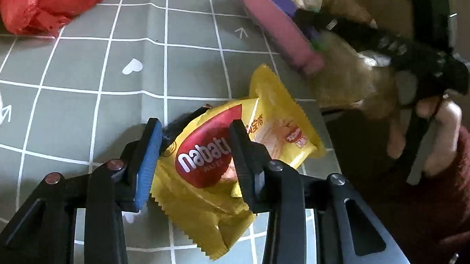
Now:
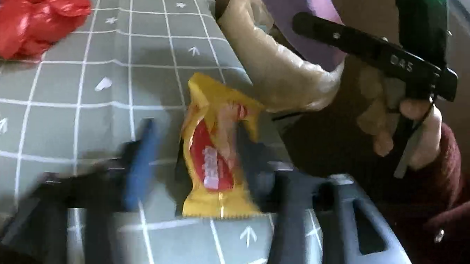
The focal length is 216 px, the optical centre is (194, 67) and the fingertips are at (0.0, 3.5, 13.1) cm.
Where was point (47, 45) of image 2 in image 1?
[66, 19]
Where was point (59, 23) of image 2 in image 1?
out of view
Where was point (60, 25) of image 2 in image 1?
out of view
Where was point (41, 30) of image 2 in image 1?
[58, 0]
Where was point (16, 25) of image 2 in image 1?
out of view
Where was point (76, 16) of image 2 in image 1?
out of view
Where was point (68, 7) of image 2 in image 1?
out of view
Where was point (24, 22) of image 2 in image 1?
out of view
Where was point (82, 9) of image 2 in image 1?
out of view
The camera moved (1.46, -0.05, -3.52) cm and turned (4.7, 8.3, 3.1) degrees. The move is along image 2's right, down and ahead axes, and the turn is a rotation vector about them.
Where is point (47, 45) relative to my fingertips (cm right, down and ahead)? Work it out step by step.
Match in image 1: (66, 19)
Lens distortion: too large to triangulate
Depth ≈ 17.6 cm
Right of the camera ≈ -14.5 cm
Down from the camera ≈ -2.2 cm
Offset = (right, down, depth) - fingertips = (-14.5, -2.2, 17.6) - (0.0, 3.5, 13.1) = (-14.5, -5.7, 4.5) cm
Between the fingers? no
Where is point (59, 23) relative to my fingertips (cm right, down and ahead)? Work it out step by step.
Match in image 1: out of view, so can't triangulate
Depth ≈ 16.7 cm
Right of the camera ≈ -12.5 cm
Down from the camera ≈ -4.0 cm
Offset = (right, down, depth) - fingertips = (-12.5, -4.0, 16.7) - (0.0, 3.5, 13.1) = (-12.5, -7.5, 3.6) cm
Between the fingers? no
